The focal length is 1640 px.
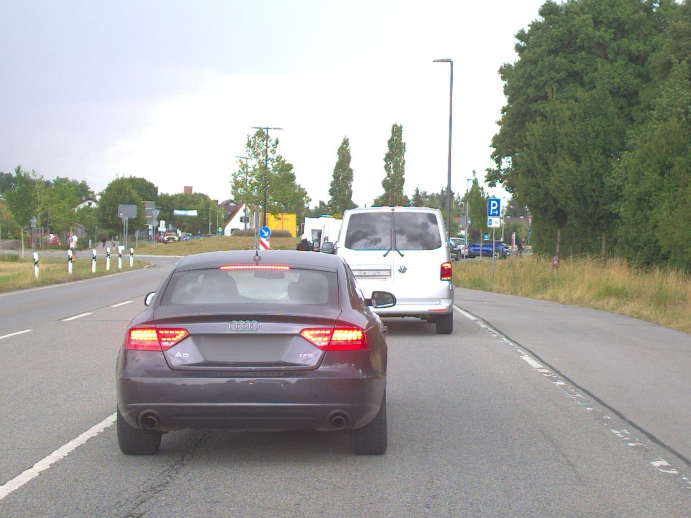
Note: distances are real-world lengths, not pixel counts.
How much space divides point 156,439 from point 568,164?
55249 mm

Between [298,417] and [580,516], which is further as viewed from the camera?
[298,417]

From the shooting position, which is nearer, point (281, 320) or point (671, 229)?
point (281, 320)

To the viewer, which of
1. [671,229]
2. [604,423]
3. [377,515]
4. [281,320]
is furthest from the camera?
[671,229]

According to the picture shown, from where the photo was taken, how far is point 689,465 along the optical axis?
36.1ft

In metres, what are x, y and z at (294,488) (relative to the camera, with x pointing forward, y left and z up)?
(9.87, 0.31, -1.37)

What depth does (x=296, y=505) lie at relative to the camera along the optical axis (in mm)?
9239

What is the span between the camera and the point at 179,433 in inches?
412

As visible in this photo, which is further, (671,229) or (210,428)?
(671,229)

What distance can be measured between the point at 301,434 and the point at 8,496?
1840 mm

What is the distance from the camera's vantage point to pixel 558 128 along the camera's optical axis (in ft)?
214

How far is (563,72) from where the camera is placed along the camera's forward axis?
77608 mm

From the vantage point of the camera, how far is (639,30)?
260 feet

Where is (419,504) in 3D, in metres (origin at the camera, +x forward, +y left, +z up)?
(9.36, -0.43, -1.39)

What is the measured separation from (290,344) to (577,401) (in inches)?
215

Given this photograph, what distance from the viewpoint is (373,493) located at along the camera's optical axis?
969 cm

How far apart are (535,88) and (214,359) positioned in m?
70.5

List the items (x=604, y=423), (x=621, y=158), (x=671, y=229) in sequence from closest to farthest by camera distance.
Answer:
1. (x=604, y=423)
2. (x=671, y=229)
3. (x=621, y=158)

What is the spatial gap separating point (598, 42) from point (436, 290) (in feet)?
181

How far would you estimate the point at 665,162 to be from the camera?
5053 centimetres

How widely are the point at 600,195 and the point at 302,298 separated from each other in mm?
49593

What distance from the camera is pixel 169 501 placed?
372 inches

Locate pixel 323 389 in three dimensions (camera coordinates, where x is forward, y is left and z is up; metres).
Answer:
(10.16, 0.14, -0.80)
